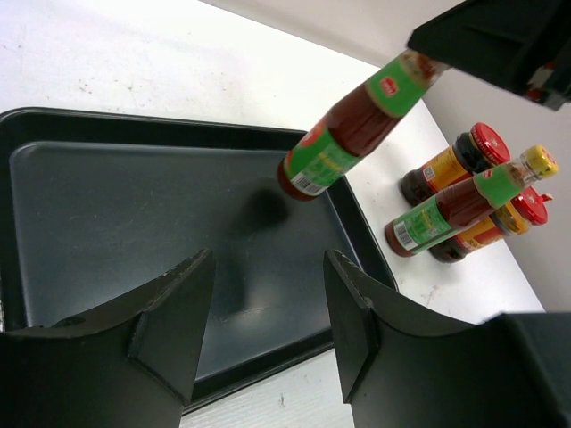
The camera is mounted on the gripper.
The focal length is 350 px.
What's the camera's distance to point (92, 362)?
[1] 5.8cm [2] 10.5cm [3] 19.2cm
1
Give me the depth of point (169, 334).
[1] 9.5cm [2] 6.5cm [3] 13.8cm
1
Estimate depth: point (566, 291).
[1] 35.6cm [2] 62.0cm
2
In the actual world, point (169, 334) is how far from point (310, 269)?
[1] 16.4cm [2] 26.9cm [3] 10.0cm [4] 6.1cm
2
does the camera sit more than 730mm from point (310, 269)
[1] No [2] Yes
1
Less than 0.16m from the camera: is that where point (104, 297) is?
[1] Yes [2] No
2
